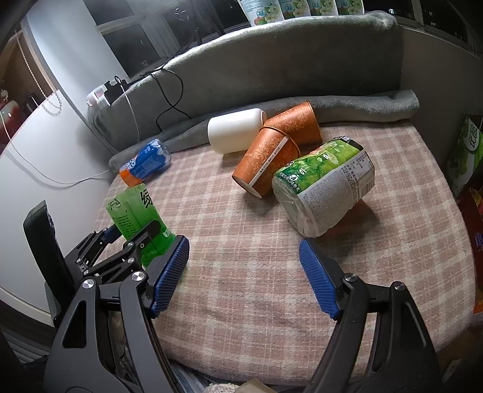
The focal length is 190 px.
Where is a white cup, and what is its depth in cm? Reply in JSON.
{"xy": [232, 133], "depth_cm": 29.8}
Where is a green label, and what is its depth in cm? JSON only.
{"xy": [302, 172], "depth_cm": 16.4}
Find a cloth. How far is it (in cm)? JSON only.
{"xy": [244, 315], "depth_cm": 17.7}
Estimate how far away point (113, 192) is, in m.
0.460
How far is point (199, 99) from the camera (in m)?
0.362
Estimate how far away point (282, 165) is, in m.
0.240
